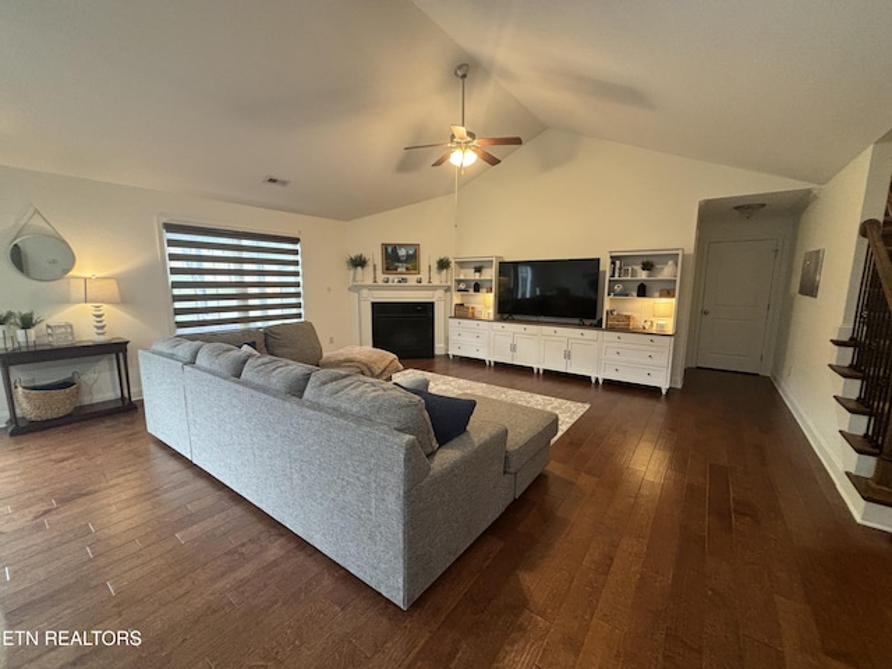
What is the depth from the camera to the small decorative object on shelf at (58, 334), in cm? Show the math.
Opposite edges: (46, 333), (74, 333)
Real span across the view ≈ 28.2 cm
Span in the image = 74 − 46 = 28 px
Focal length ≈ 360 px
Distance = focal length × real span / span in the image = 360 × 28.2 / 28 = 362.6 cm
